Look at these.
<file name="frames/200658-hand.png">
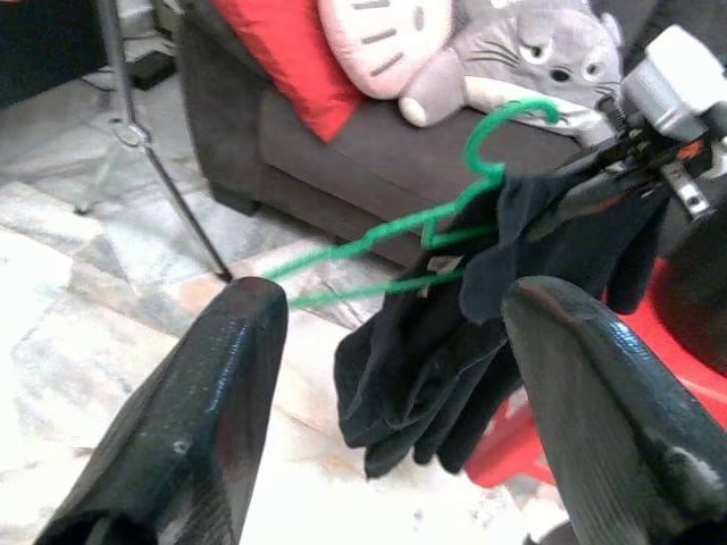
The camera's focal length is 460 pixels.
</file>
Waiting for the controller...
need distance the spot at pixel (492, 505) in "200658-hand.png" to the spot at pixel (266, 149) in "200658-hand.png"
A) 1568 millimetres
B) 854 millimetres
B
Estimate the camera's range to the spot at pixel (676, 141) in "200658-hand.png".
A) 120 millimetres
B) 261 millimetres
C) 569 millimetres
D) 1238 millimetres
B
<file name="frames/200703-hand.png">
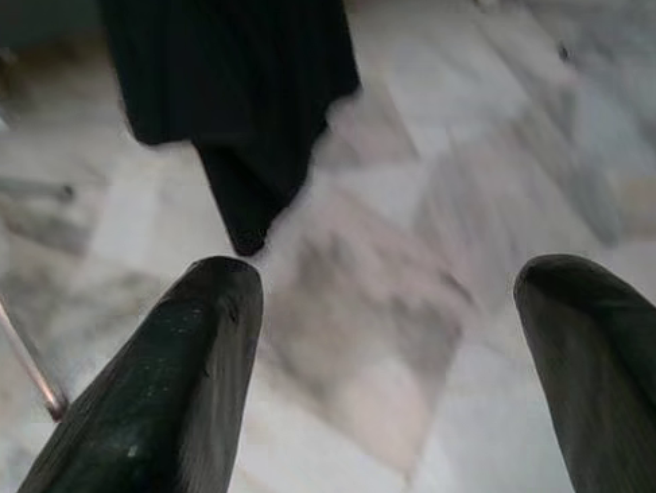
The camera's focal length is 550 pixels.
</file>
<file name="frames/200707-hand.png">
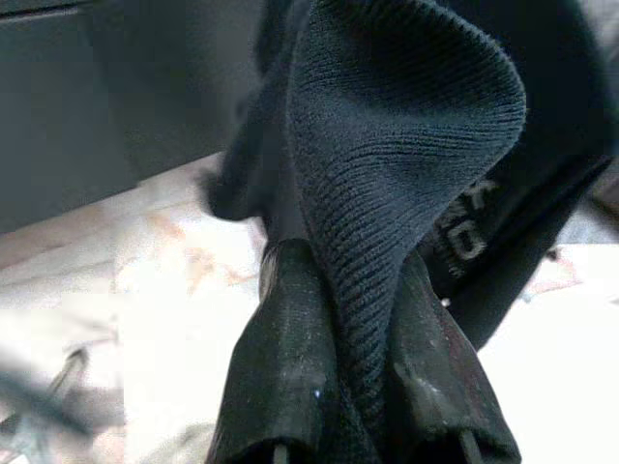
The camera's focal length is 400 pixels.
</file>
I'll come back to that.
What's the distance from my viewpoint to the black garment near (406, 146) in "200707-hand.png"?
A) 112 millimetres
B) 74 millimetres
B
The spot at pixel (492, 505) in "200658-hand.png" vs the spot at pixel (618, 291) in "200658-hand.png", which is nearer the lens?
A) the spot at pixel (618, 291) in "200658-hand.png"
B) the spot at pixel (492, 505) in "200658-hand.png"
A
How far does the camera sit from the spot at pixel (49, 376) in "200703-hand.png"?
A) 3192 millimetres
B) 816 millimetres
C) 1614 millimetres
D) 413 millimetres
B
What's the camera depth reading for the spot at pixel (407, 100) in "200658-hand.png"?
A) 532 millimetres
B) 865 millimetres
B
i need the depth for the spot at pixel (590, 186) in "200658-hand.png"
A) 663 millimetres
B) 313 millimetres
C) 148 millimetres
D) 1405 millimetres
B
